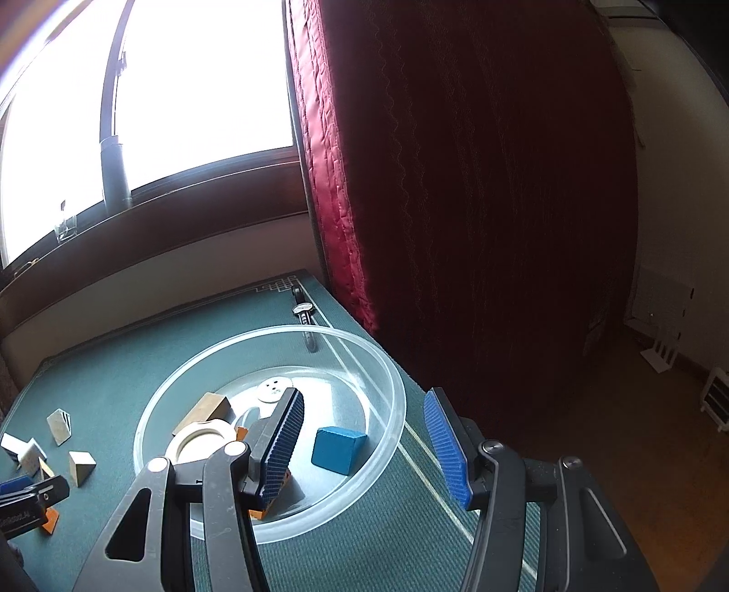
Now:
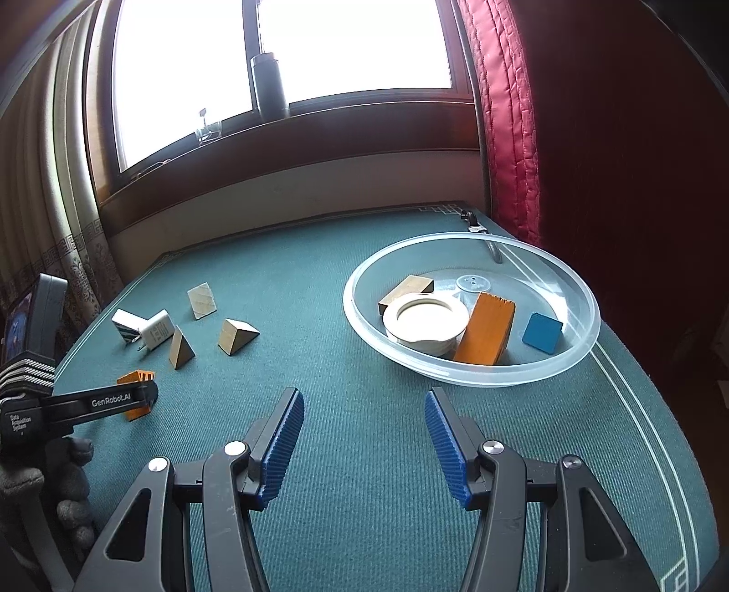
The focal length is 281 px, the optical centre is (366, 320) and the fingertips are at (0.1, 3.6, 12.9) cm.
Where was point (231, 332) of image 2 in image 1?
[73, 466]
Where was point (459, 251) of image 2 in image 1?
[269, 347]
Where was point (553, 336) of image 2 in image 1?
[346, 452]
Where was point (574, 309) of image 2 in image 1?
[376, 405]
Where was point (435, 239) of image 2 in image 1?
[240, 340]
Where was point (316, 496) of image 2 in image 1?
out of view
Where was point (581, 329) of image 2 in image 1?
[384, 428]
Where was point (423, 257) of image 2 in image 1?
[231, 361]
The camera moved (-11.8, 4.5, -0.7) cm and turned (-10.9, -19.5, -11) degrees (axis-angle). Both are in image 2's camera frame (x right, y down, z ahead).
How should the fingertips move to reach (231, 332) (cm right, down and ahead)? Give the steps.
In image 1: (73, 466)
Lens distortion: too large to triangulate
Estimated depth ≈ 24.7 cm
Right of the camera ≈ -13.0 cm
Down from the camera ≈ 1.2 cm
Offset = (right, down, depth) - fingertips = (-13.0, 1.2, 24.7) - (0.1, 3.6, 12.9) = (-13.1, -2.4, 11.8) cm
If I closed now, would that point be between the fingertips? no
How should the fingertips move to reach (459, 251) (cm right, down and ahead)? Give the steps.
In image 1: (269, 347)
Lens distortion: too large to triangulate
Estimated depth ≈ 31.8 cm
Right of the camera ≈ 11.2 cm
Down from the camera ≈ -8.4 cm
Offset = (right, down, depth) - fingertips = (11.2, -8.4, 31.8) - (0.1, 3.6, 12.9) = (11.1, -12.0, 18.9) cm
If I closed now, would that point be between the fingertips? no
